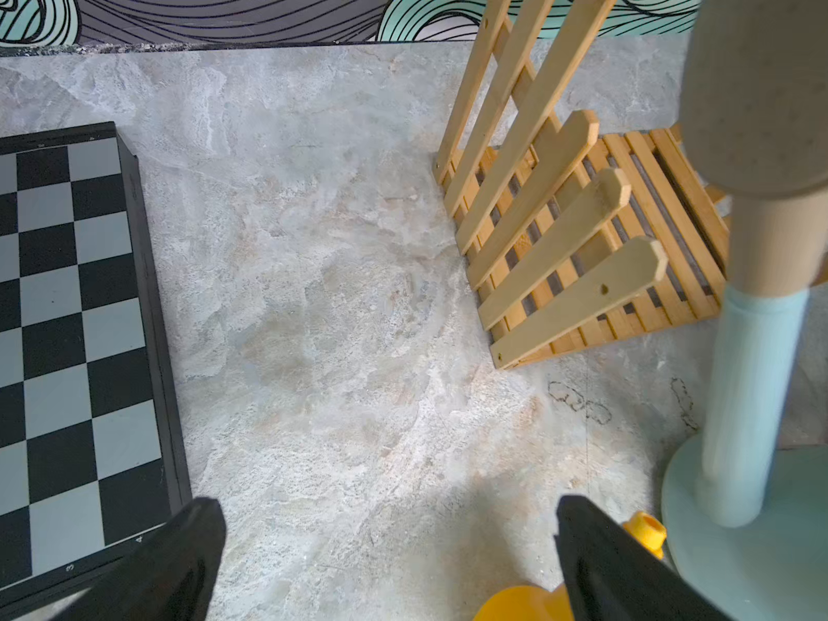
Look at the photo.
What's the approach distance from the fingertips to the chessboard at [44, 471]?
84 mm
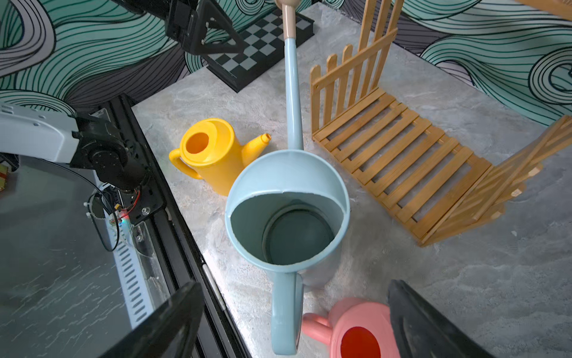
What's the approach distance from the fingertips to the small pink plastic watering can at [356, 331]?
59 mm
